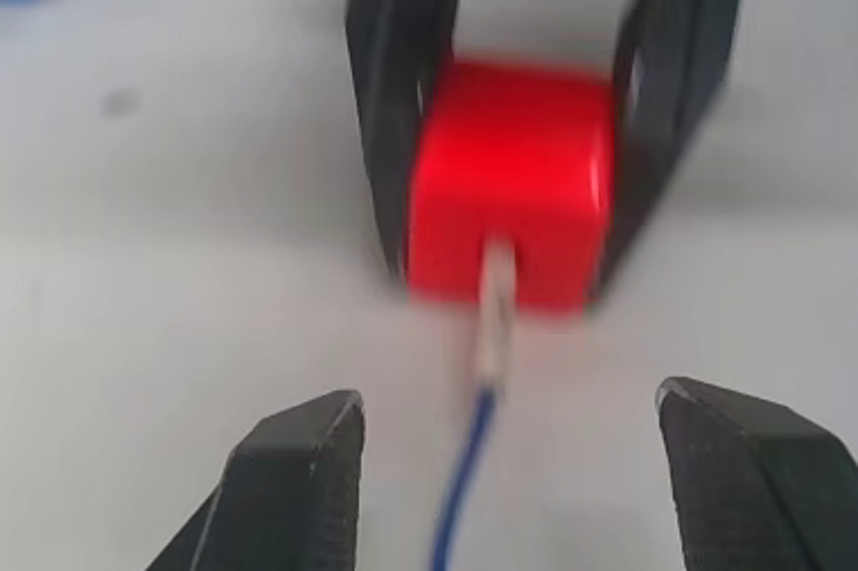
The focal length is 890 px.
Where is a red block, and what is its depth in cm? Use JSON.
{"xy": [515, 154], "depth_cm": 13.6}
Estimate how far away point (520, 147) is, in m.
0.137
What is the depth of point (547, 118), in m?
0.140
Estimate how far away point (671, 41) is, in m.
0.134
